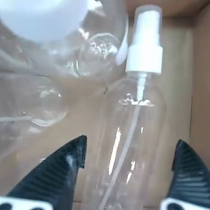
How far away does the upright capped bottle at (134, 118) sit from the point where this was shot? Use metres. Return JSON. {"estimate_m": 0.151}
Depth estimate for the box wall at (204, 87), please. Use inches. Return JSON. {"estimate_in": 4.9}
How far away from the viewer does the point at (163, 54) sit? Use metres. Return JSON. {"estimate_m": 0.145}
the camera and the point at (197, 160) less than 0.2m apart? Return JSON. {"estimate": true}
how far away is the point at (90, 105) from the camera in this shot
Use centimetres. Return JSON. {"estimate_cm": 15.4}
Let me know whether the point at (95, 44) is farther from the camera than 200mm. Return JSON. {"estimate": false}
